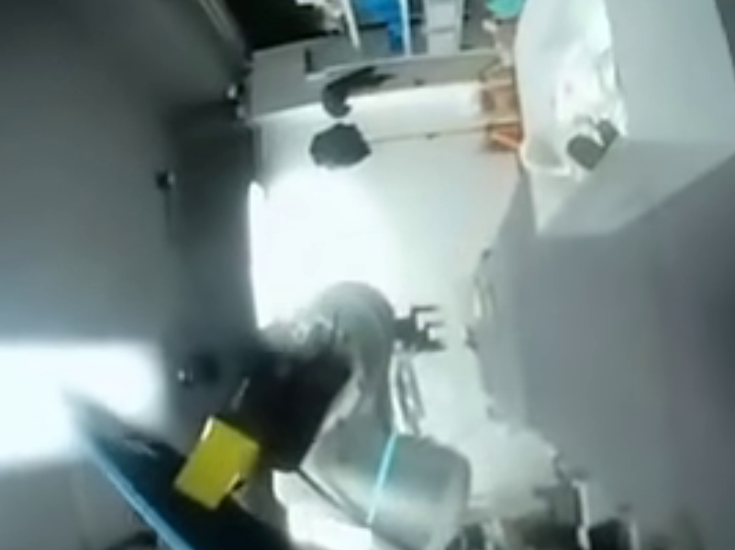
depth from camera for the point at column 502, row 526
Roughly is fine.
The depth is 156 in.
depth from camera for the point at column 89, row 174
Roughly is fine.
The depth is 132 in.
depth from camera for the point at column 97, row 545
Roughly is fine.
The depth is 109 in.
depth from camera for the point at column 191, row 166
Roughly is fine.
The depth is 193 in.
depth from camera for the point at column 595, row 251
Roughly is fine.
The depth is 32 in.
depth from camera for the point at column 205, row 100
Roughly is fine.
The depth is 194 in.
